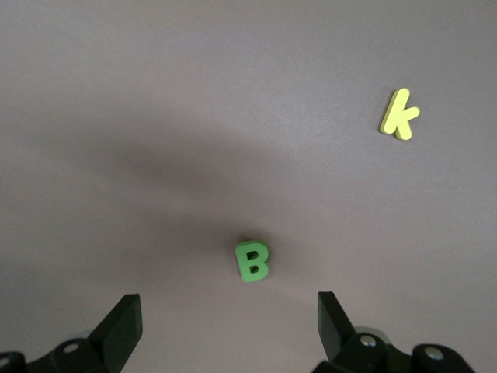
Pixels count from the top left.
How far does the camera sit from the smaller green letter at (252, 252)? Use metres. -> I'd say 0.241 metres.
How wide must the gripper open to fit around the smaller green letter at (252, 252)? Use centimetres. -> Roughly 2.2 centimetres.
